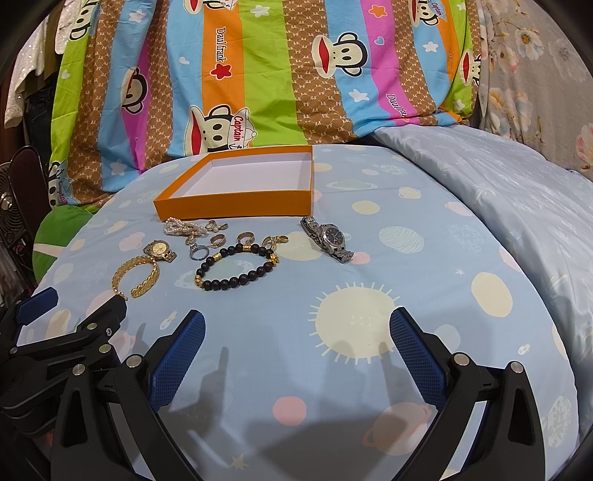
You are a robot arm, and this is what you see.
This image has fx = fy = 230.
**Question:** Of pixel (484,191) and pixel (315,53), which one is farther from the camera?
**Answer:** Pixel (315,53).

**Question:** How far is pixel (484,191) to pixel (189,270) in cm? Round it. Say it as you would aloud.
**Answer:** Thirty-nine centimetres.

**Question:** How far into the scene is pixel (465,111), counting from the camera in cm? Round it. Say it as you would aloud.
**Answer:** Sixty-eight centimetres.

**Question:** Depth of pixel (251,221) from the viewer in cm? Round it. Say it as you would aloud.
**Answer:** Twenty-six centimetres.

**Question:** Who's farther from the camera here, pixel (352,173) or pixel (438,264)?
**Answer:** Pixel (352,173).

